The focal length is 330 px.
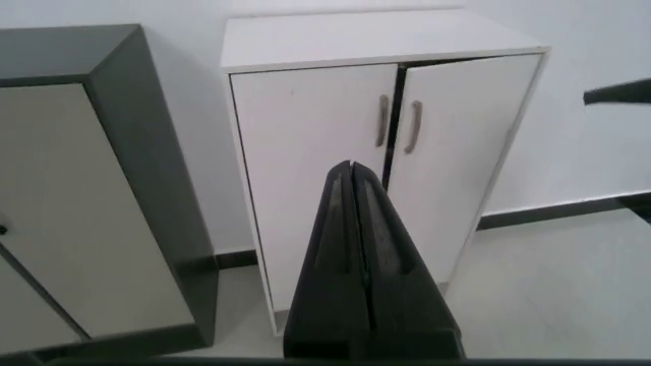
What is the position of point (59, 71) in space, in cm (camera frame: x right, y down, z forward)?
(-33.6, -14.7, 41.6)

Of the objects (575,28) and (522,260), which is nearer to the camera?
(575,28)

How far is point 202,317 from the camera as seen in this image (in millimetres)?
859

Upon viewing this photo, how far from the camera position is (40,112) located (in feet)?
1.386

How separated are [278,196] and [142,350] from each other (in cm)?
59.7

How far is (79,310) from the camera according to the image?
2.272 ft

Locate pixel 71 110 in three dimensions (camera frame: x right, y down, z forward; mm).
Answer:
(-331, -101, 430)

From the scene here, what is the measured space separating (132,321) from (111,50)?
1.936ft

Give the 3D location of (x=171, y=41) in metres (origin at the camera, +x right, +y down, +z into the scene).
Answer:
(-0.309, -0.296, 0.665)

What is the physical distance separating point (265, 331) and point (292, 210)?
50.3cm

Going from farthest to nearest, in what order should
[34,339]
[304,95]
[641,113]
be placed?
1. [641,113]
2. [34,339]
3. [304,95]

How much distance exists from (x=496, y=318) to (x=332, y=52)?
929 millimetres

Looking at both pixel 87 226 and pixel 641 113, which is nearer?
pixel 87 226

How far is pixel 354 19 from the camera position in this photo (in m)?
0.645

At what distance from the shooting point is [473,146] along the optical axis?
0.661 metres

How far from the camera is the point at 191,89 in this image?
733mm

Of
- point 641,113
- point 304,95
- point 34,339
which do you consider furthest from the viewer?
point 641,113

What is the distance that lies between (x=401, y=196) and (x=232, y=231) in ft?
1.878

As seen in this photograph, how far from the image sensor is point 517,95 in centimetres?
59.4

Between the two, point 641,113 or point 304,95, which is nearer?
point 304,95

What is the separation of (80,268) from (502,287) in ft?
3.732

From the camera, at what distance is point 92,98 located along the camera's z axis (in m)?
0.428

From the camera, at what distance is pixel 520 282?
3.537 ft
